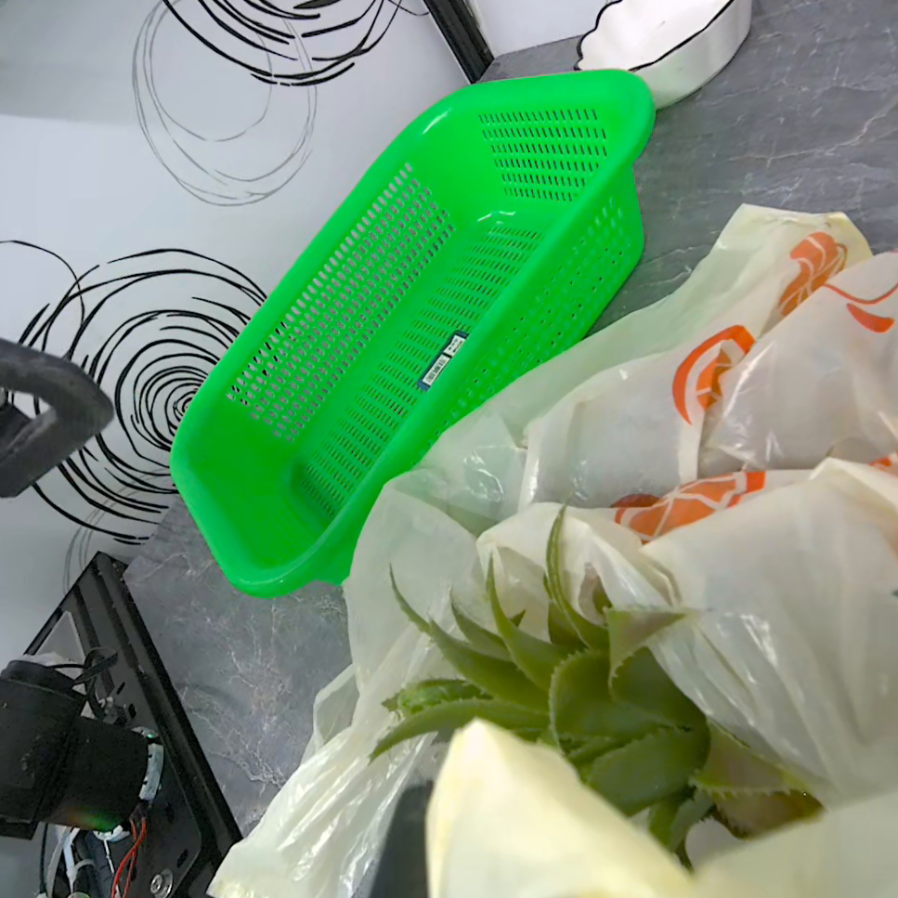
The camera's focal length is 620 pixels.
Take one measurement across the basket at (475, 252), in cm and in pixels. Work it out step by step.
Physical size ≈ 37.5 cm
Edges: (201, 530), (642, 83)
Apparent size = √((642 - 201)² + (530 - 83)²) = 628 px
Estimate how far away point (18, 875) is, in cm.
50.1
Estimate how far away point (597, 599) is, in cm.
16.7
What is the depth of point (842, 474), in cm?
15.4
